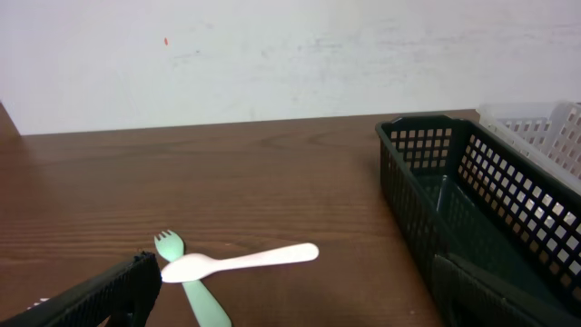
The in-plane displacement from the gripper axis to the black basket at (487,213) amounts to 22 centimetres right and 12 centimetres down.
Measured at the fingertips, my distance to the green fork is 27 centimetres.
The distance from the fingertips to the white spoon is 23 centimetres.
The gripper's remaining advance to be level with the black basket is 20 centimetres.
